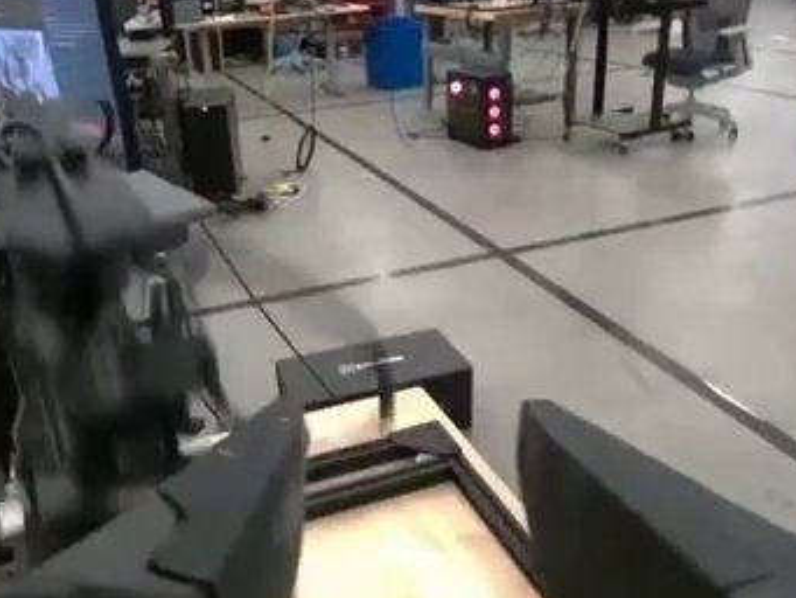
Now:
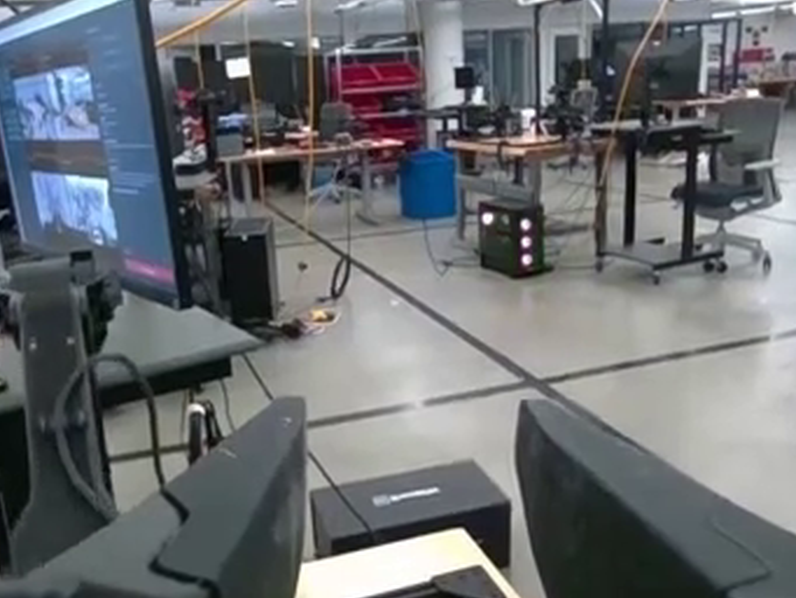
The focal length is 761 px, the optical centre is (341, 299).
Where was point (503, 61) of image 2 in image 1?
out of view
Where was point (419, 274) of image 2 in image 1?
[385, 146]
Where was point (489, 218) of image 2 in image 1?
[457, 87]
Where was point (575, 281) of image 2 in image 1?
[543, 152]
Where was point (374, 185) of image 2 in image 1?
[339, 54]
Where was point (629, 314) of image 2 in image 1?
[595, 184]
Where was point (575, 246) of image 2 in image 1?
[544, 116]
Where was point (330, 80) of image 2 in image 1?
out of view
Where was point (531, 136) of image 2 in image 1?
[501, 0]
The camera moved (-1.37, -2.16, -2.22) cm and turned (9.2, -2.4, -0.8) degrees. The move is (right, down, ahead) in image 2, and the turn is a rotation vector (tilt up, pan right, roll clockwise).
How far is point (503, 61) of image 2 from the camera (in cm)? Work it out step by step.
Match in image 1: out of view, so can't triangulate
Depth by eye ≈ 601.4 cm
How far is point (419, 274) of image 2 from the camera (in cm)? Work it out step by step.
Match in image 1: (385, 146)
Lens distortion: small
With the camera's turn undone = (385, 146) rotated by (-9.2, 2.4, 0.8) degrees = (417, 271)
Disparity in y = 271 − 274 = -3 px, too small to triangulate
Depth by eye ≈ 540.7 cm
